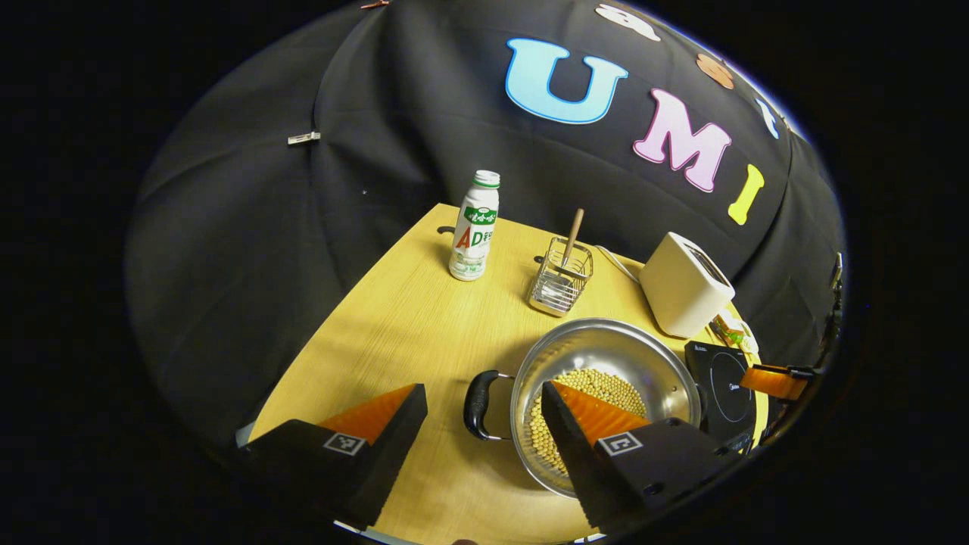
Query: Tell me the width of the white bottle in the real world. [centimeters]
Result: About 5.6cm.
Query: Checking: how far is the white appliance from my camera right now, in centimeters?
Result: About 36.4cm.
